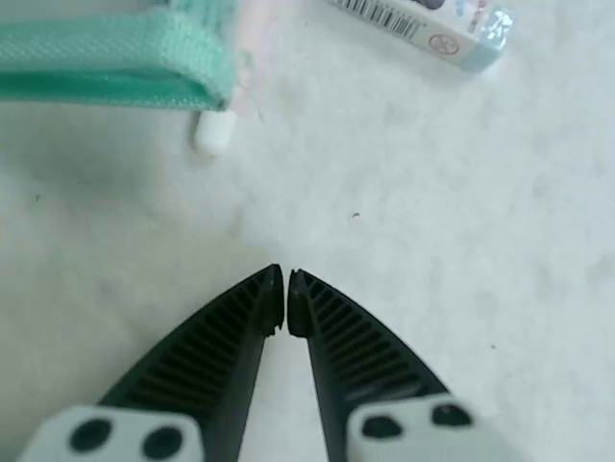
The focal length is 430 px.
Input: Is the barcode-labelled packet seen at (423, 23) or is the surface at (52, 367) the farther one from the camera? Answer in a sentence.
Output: Comparing how far the barcode-labelled packet seen at (423, 23) and the surface at (52, 367) are from the camera, the farther is the barcode-labelled packet seen at (423, 23).
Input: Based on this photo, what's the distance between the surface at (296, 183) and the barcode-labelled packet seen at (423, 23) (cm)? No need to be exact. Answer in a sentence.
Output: Taking depth into account, the surface at (296, 183) and the barcode-labelled packet seen at (423, 23) are 8 cm apart.
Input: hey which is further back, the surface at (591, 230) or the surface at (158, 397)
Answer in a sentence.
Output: Of the two, the surface at (591, 230) and the surface at (158, 397), the farther is the surface at (591, 230).
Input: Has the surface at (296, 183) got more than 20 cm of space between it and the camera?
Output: no
